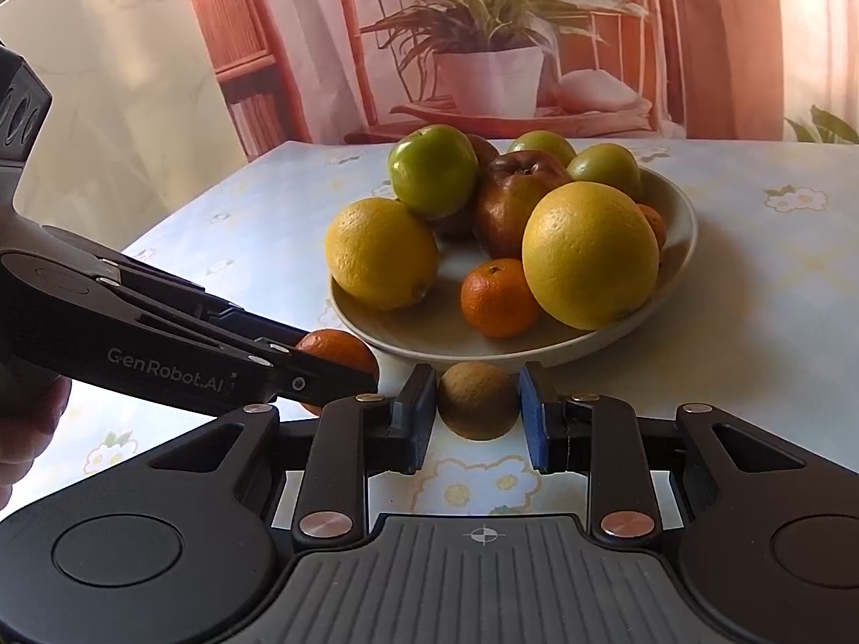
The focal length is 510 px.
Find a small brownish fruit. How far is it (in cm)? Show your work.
Pixel: (478, 401)
Endpoints: (478, 363), (478, 441)
Apparent size = 441 - 363 = 78 px
True size ≈ 2.1 cm
Depth = focal length * true size / apparent size = 510 * 2.1 / 78 = 13.7 cm
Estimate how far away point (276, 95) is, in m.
0.722
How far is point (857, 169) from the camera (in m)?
0.297
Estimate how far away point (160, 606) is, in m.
0.036
